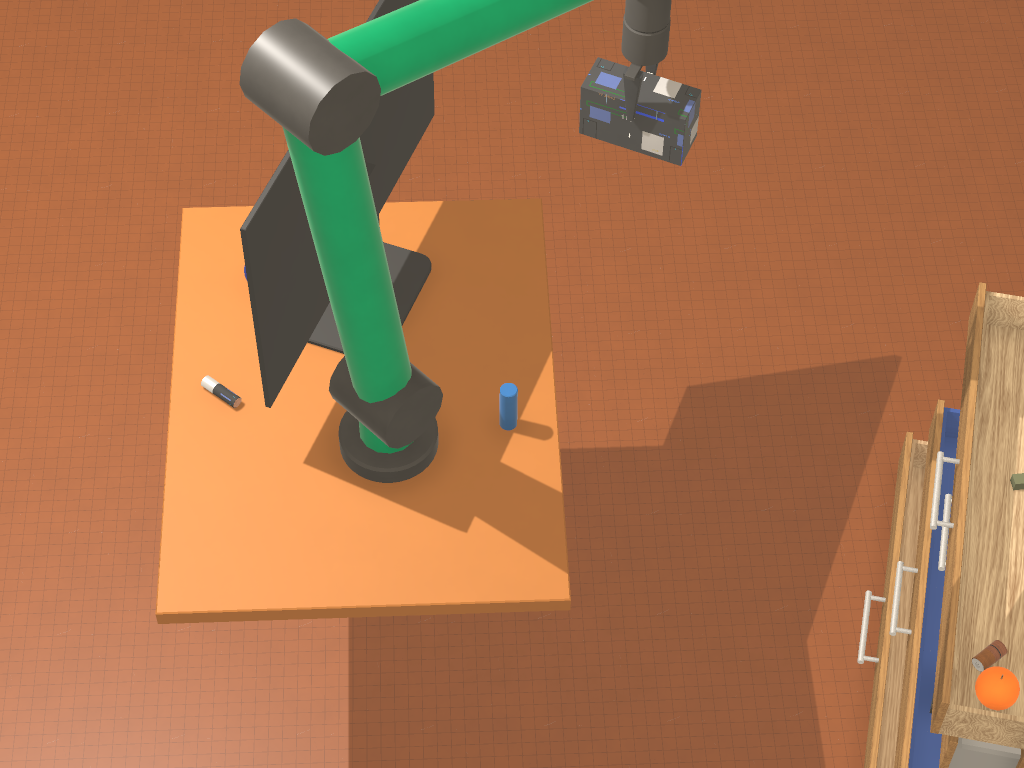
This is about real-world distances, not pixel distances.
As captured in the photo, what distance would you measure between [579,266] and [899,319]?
0.643m

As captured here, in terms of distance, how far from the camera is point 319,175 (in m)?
2.415

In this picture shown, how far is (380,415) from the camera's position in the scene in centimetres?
284.5

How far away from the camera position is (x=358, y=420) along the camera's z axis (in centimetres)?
290.3

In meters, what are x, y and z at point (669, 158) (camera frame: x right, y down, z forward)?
(0.225, -0.322, 2.957)

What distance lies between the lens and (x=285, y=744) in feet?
11.546

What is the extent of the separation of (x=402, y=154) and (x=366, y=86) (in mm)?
837

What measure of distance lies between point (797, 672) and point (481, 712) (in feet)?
1.827

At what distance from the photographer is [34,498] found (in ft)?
12.513

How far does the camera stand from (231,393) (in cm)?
303.2

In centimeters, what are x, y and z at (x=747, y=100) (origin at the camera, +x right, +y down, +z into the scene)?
(50.6, -60.9, 444.8)

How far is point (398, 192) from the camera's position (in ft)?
14.035

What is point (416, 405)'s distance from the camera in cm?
286.2

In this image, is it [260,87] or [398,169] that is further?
[398,169]

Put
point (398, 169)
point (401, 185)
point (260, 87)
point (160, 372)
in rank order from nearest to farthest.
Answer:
1. point (260, 87)
2. point (398, 169)
3. point (160, 372)
4. point (401, 185)

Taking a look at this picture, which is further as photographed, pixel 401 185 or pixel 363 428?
pixel 401 185

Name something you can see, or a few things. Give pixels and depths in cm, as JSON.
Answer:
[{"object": "cylinder", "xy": [508, 406], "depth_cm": 297.0}]

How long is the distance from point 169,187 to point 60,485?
29.71 inches
